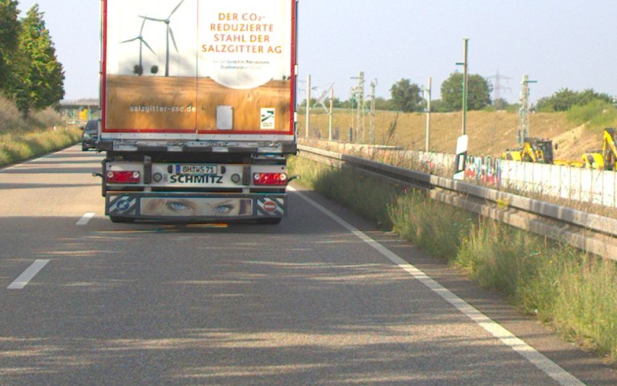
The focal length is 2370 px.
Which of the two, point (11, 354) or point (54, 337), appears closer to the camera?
point (11, 354)

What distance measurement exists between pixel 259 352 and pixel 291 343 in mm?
622

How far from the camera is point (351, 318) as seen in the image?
705 inches

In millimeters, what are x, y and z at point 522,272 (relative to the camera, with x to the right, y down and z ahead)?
(1814, 663, 20158)

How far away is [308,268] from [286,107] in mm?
5992

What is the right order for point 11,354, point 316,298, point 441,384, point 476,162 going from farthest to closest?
point 476,162 → point 316,298 → point 11,354 → point 441,384

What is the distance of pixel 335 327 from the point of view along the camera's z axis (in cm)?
1721

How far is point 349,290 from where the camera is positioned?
2063cm

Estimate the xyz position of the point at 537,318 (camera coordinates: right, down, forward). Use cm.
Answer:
(173, 94, 1801)

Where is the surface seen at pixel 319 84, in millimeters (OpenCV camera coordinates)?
(132, -1336, 29445)

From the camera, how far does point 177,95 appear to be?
2933 centimetres

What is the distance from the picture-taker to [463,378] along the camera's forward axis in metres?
14.0

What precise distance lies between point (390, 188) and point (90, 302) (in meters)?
18.9

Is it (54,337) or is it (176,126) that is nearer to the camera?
(54,337)

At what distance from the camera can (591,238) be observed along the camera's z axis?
1974 cm

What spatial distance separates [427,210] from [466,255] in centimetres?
515

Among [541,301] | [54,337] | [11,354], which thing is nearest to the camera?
[11,354]

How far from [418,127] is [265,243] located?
15.3 m

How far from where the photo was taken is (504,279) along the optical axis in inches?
842

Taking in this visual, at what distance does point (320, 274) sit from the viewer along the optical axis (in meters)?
22.6

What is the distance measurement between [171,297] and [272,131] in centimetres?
987

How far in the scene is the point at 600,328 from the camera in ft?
53.8

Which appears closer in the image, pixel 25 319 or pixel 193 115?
pixel 25 319
